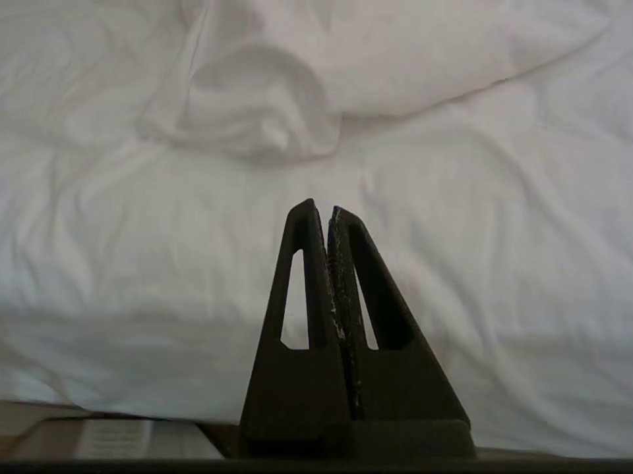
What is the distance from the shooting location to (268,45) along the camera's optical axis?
1.128 feet

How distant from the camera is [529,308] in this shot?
0.316m

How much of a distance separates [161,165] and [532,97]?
0.355 meters

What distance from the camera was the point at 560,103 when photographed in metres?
0.410

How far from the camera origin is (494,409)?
0.367 m

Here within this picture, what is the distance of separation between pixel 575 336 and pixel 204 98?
350mm

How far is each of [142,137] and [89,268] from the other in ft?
0.454

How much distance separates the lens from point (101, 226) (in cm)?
36.7

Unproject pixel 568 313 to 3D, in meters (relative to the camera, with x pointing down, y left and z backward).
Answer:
(0.055, -0.178, -0.312)

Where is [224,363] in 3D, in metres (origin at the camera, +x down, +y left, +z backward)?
(0.119, 0.087, -0.395)

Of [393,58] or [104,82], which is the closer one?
[393,58]

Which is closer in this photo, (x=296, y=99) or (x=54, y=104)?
(x=296, y=99)

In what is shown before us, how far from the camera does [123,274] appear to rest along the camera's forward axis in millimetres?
357

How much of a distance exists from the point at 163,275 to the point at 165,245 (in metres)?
0.025

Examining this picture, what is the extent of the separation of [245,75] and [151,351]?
0.884ft

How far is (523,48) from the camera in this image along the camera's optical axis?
0.401 meters

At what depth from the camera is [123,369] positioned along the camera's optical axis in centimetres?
44.5

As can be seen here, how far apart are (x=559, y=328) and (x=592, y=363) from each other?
0.125 ft

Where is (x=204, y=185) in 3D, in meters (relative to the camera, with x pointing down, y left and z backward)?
(-0.045, 0.099, -0.373)

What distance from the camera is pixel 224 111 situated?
0.363 meters

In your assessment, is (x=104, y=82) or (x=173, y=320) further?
(x=104, y=82)
